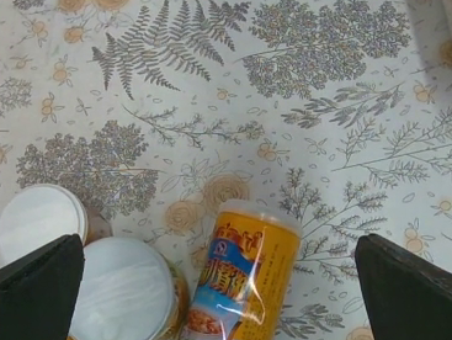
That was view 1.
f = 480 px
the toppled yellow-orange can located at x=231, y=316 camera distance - 319 mm
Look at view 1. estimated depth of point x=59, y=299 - 127 mm
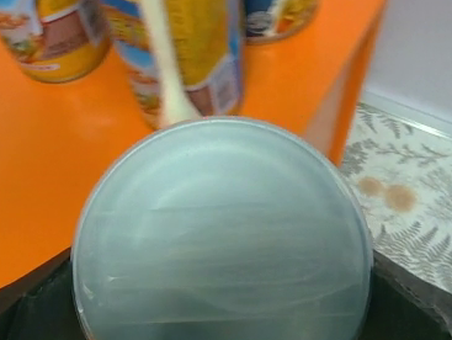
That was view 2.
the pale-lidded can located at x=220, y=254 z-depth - 112 mm
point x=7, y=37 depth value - 274 mm
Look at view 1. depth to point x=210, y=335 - 315 mm
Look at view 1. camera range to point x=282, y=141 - 419 mm
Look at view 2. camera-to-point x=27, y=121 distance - 297 mm
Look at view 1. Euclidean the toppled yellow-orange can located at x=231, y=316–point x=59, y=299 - 208 mm
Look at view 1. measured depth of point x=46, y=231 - 336 mm
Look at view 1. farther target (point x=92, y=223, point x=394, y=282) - Point x=92, y=223
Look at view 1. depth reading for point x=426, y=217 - 390 mm
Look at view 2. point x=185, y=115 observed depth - 240 mm
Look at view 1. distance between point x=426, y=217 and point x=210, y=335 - 201 mm
